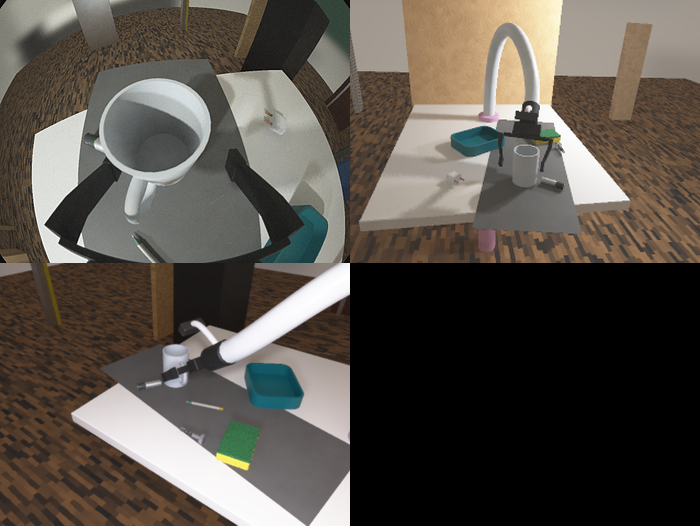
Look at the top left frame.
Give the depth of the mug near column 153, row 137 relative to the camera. I'd estimate 17.2 centimeters.
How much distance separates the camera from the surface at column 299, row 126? Somewhere near 19.0 centimeters.
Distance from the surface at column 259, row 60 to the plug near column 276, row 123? Around 107.2 centimeters.
